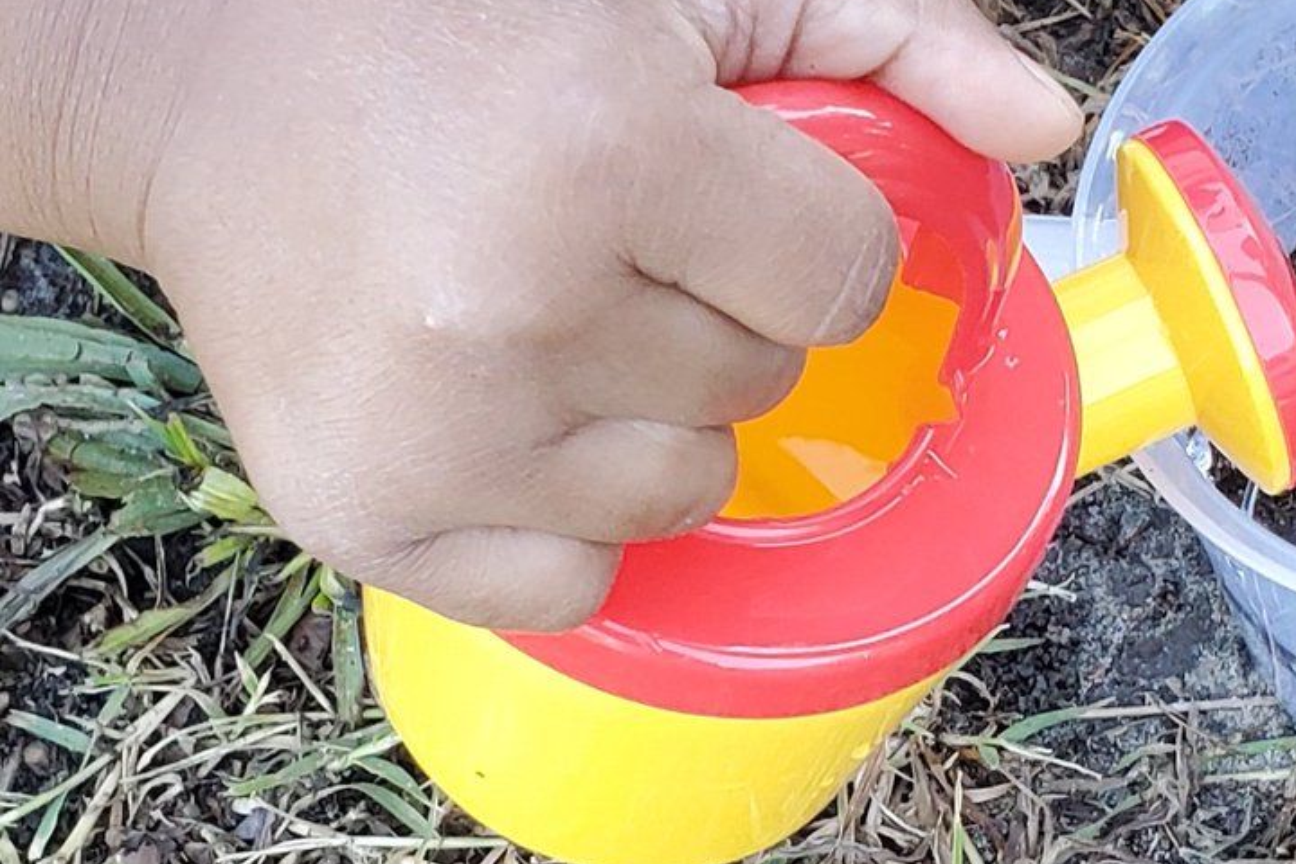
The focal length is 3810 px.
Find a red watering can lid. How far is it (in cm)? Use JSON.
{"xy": [899, 528], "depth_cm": 51.6}
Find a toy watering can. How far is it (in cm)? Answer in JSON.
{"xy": [873, 506], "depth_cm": 51.8}
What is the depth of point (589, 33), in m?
0.48
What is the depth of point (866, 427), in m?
0.56
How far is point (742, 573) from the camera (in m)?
0.51
